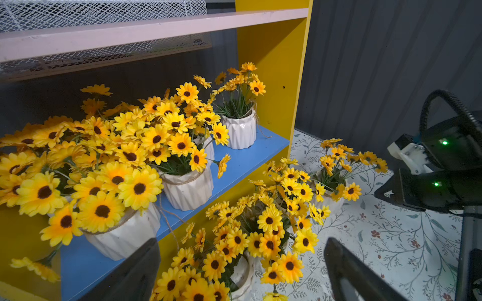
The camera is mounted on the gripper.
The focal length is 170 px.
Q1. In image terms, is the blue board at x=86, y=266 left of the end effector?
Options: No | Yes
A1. Yes

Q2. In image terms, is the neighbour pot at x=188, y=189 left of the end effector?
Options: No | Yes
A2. Yes

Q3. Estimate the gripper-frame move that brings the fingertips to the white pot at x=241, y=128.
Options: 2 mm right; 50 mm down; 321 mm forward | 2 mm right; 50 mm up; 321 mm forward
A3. 2 mm right; 50 mm down; 321 mm forward

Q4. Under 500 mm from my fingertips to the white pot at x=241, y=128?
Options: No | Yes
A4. Yes

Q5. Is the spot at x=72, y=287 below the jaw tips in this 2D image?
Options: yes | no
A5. yes

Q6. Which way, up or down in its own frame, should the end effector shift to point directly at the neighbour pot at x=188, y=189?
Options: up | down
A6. down

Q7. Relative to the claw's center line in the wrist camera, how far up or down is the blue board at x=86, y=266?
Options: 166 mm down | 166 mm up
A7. 166 mm down

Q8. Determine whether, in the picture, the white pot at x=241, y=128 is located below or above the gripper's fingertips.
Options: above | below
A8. above

